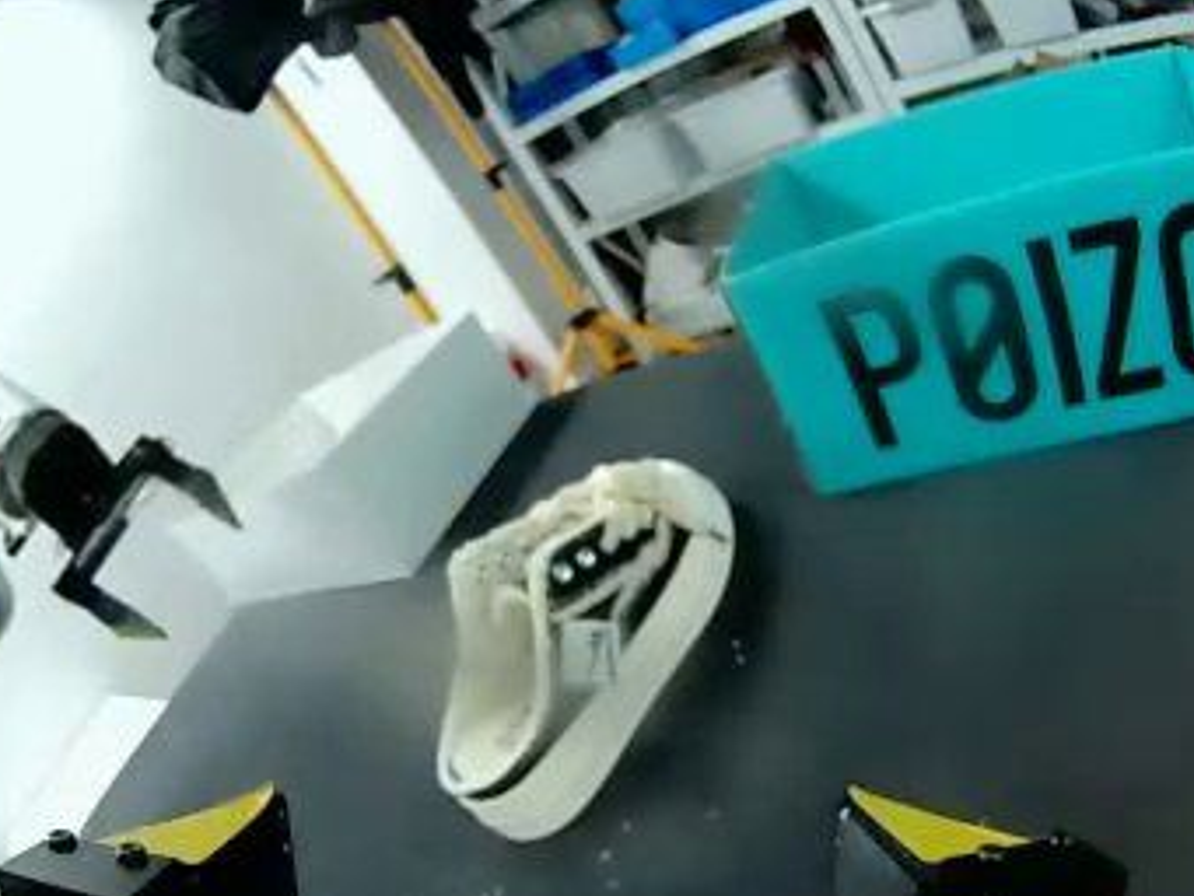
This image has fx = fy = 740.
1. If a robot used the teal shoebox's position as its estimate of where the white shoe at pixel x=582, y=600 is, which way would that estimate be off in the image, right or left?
right
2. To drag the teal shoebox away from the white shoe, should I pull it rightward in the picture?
yes
